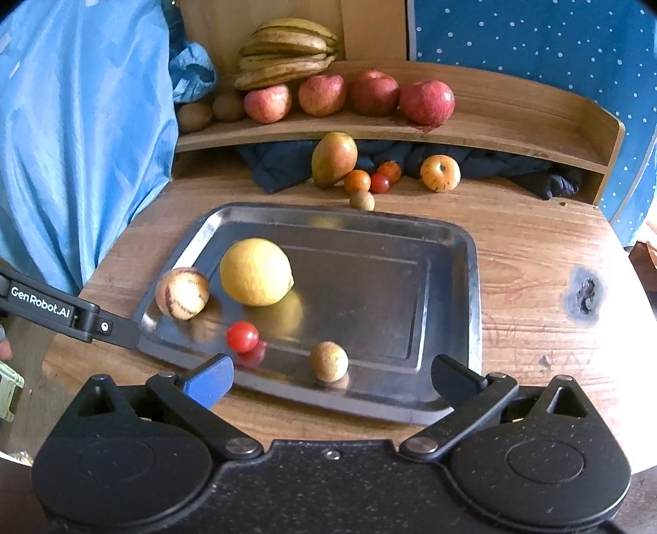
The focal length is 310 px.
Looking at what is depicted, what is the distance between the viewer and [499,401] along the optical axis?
0.071 m

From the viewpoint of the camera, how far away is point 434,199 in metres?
0.341

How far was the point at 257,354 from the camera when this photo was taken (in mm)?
236

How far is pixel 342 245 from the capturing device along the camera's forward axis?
30.3 cm

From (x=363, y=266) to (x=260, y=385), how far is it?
142 mm

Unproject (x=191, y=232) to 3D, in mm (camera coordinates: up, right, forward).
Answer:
(58, -161, 322)

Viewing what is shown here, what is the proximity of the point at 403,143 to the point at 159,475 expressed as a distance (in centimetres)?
39.8

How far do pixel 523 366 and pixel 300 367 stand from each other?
177mm

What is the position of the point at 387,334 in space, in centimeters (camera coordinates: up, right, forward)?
(-4.1, 4.4, 23.7)

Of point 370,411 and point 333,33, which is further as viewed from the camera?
point 333,33

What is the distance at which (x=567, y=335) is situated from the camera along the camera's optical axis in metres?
0.210

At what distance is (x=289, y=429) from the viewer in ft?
0.642

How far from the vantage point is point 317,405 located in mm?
194

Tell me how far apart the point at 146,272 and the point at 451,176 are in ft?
1.216

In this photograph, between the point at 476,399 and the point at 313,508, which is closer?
the point at 313,508

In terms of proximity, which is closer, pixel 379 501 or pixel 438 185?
pixel 379 501

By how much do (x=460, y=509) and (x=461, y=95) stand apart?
1.541ft

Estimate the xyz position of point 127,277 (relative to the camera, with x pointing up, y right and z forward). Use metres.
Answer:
(0.007, -0.246, 0.309)

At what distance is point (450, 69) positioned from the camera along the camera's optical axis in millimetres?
327

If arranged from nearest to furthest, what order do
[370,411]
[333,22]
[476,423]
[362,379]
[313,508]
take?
[313,508] < [476,423] < [370,411] < [362,379] < [333,22]

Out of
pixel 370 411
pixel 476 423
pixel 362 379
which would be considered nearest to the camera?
pixel 476 423

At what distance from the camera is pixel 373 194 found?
35.5 centimetres

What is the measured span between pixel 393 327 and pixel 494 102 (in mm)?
367
